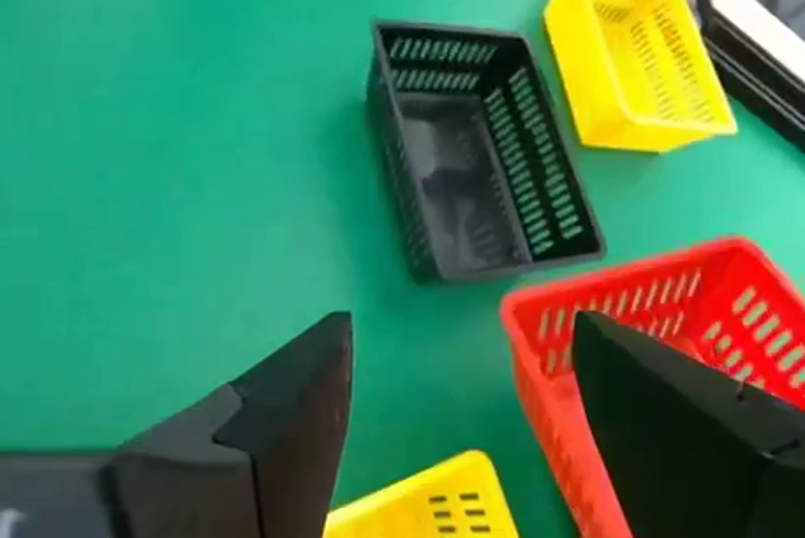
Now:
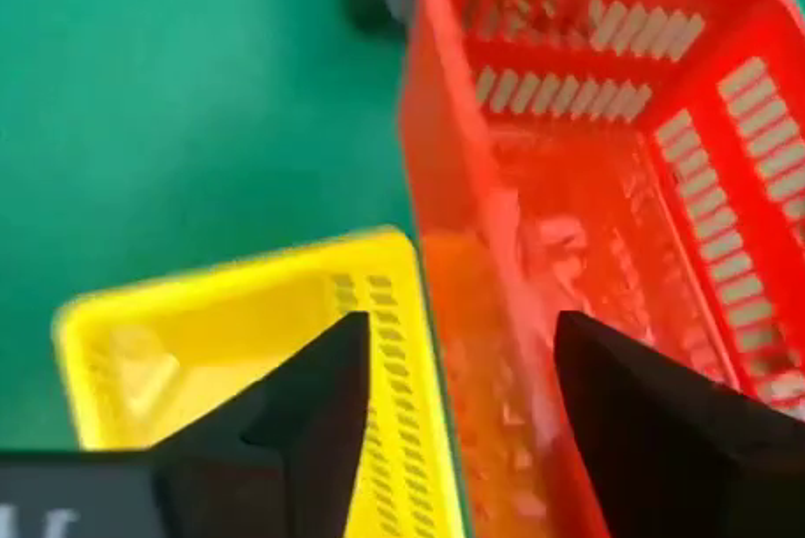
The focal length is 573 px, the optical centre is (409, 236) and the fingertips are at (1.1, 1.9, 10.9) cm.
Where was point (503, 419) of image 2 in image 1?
out of view
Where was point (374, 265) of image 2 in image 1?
[464, 483]
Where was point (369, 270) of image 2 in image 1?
[460, 489]
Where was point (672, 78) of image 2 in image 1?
[693, 304]
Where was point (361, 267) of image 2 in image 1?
[455, 486]
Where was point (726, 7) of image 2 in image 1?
[713, 260]
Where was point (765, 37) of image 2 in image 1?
[747, 274]
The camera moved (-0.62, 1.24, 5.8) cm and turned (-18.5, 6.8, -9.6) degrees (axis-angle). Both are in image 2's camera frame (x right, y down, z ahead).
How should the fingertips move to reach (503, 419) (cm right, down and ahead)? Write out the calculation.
Match in image 1: out of view, so can't triangulate
Depth ≈ 10.8 cm
Right of the camera = (x − centre x) × depth / focal length = (503 − 409) × 10.8 / 573 = 1.8 cm
Down from the camera = (y − centre y) × depth / focal length = (419 − 236) × 10.8 / 573 = 3.4 cm
From the fingertips = (right, down, depth) − fingertips = (1.8, 3.4, 10.8) − (1.1, 1.9, 10.9) = (0.7, 1.5, -0.1) cm
Between the fingers? maybe
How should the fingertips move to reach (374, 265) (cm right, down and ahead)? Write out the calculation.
Match in image 1: (464, 483)
Lens distortion: small, but the shift is too small to rely on once the turn is undone
Depth ≈ 20.8 cm
Right of the camera = (x − centre x) × depth / focal length = (374 − 409) × 20.8 / 573 = -1.3 cm
Down from the camera = (y − centre y) × depth / focal length = (265 − 236) × 20.8 / 573 = 1.1 cm
From the fingertips = (right, down, depth) − fingertips = (-1.3, 1.1, 20.8) − (1.1, 1.9, 10.9) = (-2.4, -0.8, 9.9) cm
Between the fingers? no
